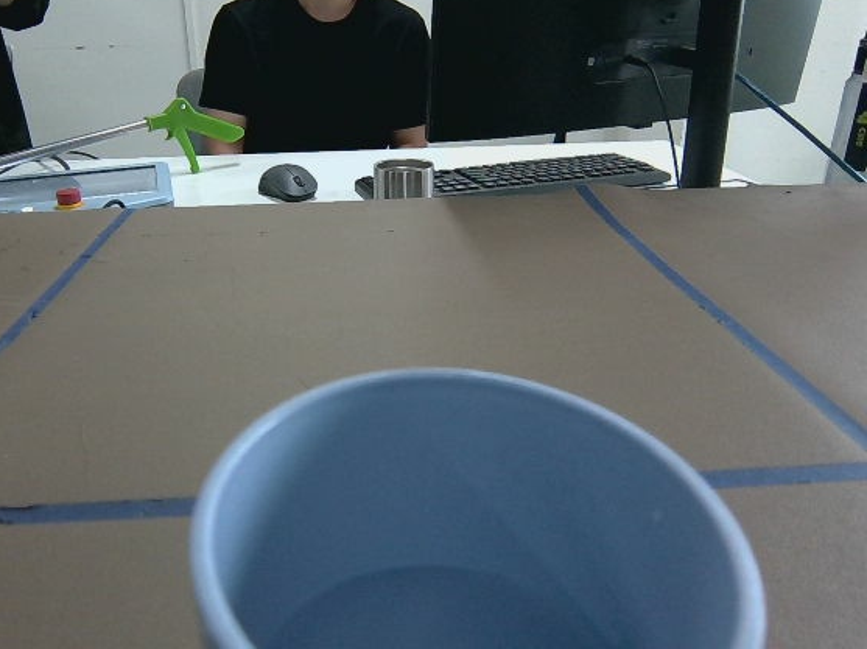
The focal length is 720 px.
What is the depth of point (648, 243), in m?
0.526
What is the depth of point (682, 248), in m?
0.514
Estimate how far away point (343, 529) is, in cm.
14.1
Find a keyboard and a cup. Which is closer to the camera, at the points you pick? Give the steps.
Keyboard: at (533, 175), depth ≈ 104.3 cm
Cup: at (411, 508), depth ≈ 14.3 cm
Depths: 14.3 < 104.3
Closer to the camera: cup
